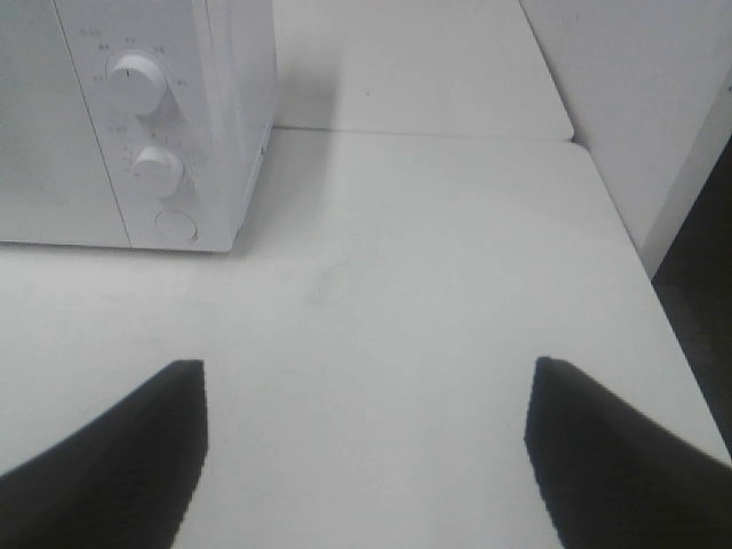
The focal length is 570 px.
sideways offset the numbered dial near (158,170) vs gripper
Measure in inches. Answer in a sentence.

With respect to the gripper tips, the lateral displacement of the numbered dial near (158,170) is 6.1in to the left.

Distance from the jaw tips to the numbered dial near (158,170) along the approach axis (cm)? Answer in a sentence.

For the fingertips to be even with the numbered dial near (158,170), the arm must advance 34.7cm.

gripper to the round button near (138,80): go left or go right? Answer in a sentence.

In this image, the round button near (138,80) sits on the gripper's left.

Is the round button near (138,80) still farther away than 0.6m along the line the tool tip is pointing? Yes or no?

no

